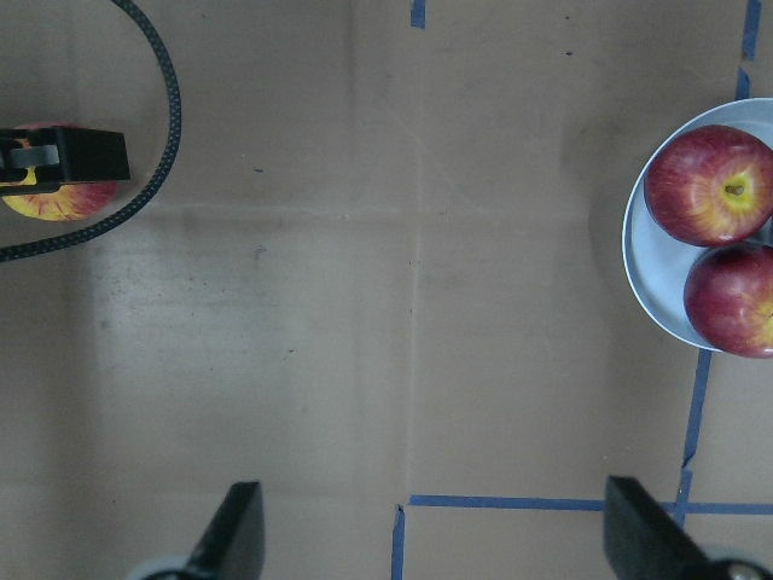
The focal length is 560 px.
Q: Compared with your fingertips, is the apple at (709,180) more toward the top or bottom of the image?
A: top
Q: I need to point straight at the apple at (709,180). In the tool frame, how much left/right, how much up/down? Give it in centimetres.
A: right: 18.6 centimetres; up: 10.7 centimetres
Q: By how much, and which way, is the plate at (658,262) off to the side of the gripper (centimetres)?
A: right: 18.8 centimetres
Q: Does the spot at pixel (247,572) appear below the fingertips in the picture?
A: yes
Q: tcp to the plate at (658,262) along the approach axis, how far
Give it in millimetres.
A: approx. 269 millimetres
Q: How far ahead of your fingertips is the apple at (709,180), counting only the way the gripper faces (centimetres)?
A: approx. 20.2 centimetres
